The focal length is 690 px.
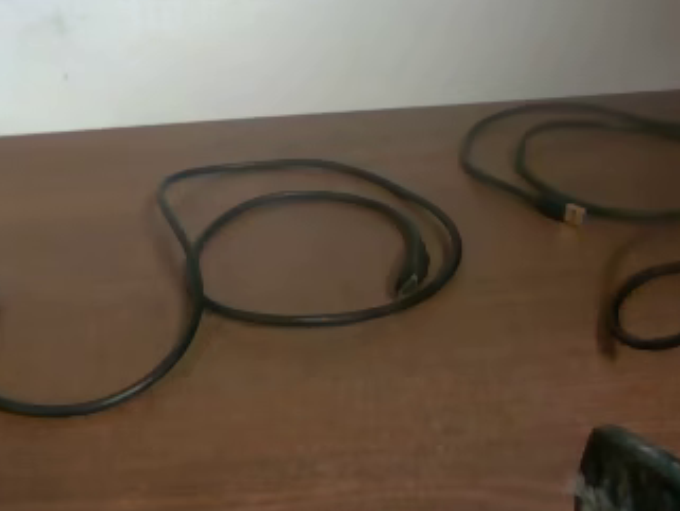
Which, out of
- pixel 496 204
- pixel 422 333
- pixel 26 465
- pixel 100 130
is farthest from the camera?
pixel 100 130

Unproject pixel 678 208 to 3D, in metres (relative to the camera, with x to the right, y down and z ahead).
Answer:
(0.230, -0.033, 0.503)

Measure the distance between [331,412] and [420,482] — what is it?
5.3 cm

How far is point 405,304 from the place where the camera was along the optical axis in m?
0.399

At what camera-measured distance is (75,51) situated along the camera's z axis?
0.551m

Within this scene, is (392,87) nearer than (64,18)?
No

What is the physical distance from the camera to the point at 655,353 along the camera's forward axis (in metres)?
0.378

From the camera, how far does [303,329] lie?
0.380m

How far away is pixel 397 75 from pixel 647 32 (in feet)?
0.756

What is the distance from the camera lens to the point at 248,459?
0.307 meters

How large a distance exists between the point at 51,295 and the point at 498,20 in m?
0.445

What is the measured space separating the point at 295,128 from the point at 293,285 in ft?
0.758

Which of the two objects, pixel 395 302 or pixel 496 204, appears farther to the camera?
pixel 496 204

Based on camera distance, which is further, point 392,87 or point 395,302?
point 392,87

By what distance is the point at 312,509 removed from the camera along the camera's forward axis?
0.287m

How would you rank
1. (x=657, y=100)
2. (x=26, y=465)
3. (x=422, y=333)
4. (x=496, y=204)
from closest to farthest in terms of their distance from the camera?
(x=26, y=465), (x=422, y=333), (x=496, y=204), (x=657, y=100)

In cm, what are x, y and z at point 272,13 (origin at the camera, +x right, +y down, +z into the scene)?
(-5.8, -20.5, 56.9)

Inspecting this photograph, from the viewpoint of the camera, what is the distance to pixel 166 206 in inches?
18.79

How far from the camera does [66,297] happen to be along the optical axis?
393mm

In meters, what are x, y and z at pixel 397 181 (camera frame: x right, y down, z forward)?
(0.042, -0.057, 0.528)

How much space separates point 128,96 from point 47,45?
0.260ft

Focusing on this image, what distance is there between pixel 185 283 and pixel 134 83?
251mm

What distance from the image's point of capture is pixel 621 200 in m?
0.513
